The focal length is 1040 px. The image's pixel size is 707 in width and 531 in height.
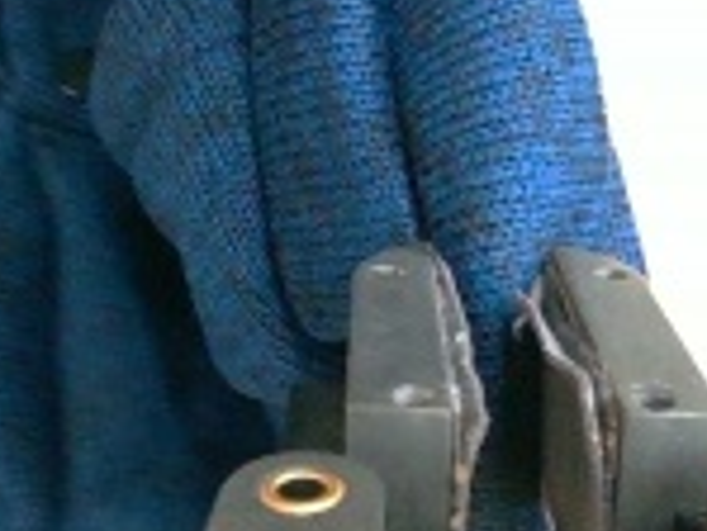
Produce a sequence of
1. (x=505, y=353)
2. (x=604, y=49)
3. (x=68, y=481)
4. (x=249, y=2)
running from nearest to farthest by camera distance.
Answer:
(x=505, y=353)
(x=249, y=2)
(x=68, y=481)
(x=604, y=49)

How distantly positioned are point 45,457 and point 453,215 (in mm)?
111

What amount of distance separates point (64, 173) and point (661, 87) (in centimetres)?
21.3

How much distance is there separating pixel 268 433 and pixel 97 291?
0.146 ft

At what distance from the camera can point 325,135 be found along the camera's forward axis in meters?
0.111

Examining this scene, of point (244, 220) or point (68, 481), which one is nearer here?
point (244, 220)

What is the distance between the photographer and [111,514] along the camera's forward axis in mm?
191

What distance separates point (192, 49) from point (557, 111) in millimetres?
44

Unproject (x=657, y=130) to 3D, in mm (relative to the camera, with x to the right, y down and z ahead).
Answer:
(99, -44, 333)

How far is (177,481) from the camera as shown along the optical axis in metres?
0.199

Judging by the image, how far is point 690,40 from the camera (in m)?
0.355

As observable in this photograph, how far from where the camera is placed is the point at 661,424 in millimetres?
75

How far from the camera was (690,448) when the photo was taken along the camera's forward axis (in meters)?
0.075

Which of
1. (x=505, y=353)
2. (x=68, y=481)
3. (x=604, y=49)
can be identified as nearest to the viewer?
(x=505, y=353)

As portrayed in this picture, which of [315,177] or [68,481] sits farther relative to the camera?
[68,481]

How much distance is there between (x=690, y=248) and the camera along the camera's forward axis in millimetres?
328

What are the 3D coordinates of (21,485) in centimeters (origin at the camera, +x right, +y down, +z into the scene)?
(-5.8, 3.9, 18.4)

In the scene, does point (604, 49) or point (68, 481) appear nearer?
point (68, 481)

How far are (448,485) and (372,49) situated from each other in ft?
0.176

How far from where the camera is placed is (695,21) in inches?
14.11

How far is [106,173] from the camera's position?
0.206 m

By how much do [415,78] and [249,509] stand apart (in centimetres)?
5.9

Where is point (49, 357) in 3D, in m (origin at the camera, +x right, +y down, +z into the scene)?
(-0.056, 0.017, 0.194)
